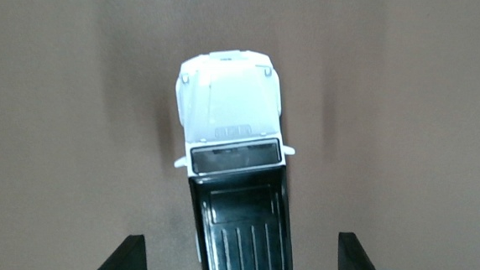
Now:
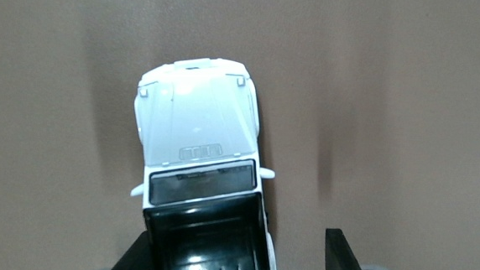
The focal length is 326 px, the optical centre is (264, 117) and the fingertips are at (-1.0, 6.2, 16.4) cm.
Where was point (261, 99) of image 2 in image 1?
[280, 86]
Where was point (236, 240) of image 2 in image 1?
[264, 204]
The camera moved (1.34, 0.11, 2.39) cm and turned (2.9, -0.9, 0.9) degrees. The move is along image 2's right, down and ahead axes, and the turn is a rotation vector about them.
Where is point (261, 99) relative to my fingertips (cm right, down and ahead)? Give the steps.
Match in image 1: (280, 86)
Lens distortion: small
Corrected for the turn = (280, 86) rotated by (-2.9, 0.9, -0.9) degrees = (285, 102)
Disparity in x = 285 - 261 = 24 px
Pixels from centre = 285 - 264 = 21 px
Depth = (focal length × move right - pixels from centre × move ahead) / disparity = (326 × 1.34 - 21 × 2.39) / 24 = (436.84 - 50.19) / 24 = 386.65 / 24 = 16.1 cm
Right of the camera = (x - centre x) × depth / focal length = (261 - 264) × 16.1 / 326 = -0.1 cm
Down from the camera = (y - centre y) × depth / focal length = (99 - 117) × 16.1 / 326 = -0.9 cm
Offset = (right, down, depth) - fingertips = (-0.1, -0.9, 16.1) - (-1.0, 6.2, 16.4) = (0.9, -7.1, -0.3) cm
Between the fingers? no
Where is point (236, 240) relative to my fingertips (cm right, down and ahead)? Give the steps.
Match in image 1: (264, 204)
Lens distortion: small
Corrected for the turn = (264, 204) rotated by (-2.9, 0.9, -0.9) degrees = (271, 222)
Disparity in x = 271 - 236 = 35 px
Pixels from centre = 271 - 264 = 7 px
Depth = (focal length × move right - pixels from centre × move ahead) / disparity = (326 × 1.34 - 7 × 2.39) / 35 = (436.84 - 16.73) / 35 = 420.11 / 35 = 12.0 cm
Right of the camera = (x - centre x) × depth / focal length = (236 - 264) × 12.0 / 326 = -1.0 cm
Down from the camera = (y - centre y) × depth / focal length = (240 - 117) × 12.0 / 326 = 4.5 cm
Offset = (right, down, depth) - fingertips = (-1.0, 4.5, 12.0) - (-1.0, 6.2, 16.4) = (0.0, -1.7, -4.4) cm
Between the fingers? no
